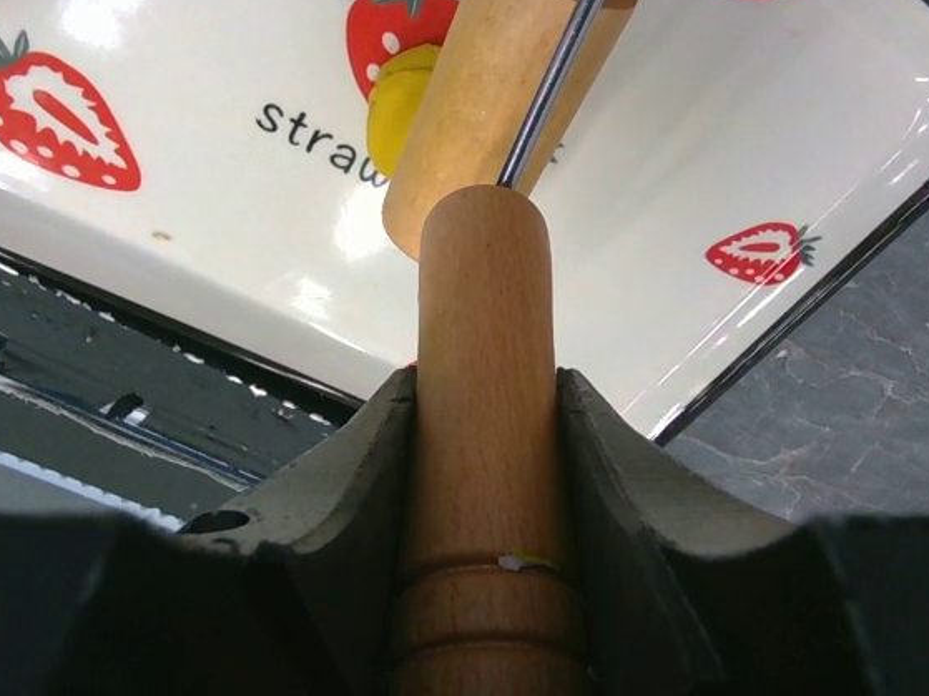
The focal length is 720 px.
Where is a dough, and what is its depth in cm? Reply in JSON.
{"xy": [394, 107], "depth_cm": 24.9}
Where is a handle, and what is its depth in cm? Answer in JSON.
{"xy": [486, 331], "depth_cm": 12.9}
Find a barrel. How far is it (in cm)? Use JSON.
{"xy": [502, 73], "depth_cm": 17.6}
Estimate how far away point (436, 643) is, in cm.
9.5
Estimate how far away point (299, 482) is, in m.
0.087
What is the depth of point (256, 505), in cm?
7.9
